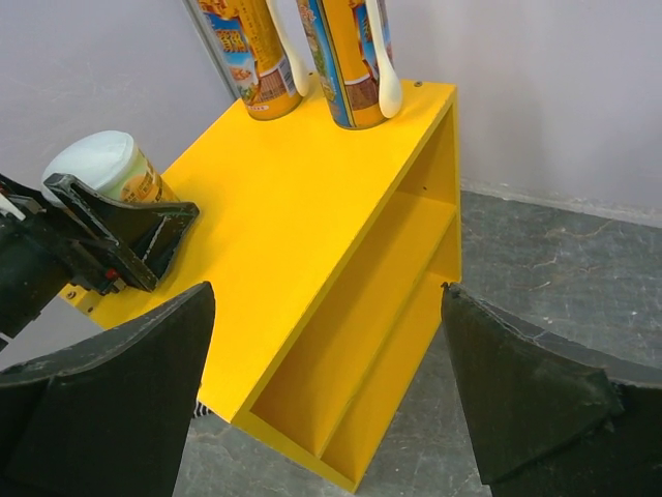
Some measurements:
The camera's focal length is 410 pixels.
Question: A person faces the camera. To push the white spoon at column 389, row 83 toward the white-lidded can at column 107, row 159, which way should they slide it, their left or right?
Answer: Right.

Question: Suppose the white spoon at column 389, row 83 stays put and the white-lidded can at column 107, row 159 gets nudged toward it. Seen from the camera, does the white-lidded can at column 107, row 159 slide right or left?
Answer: Right.

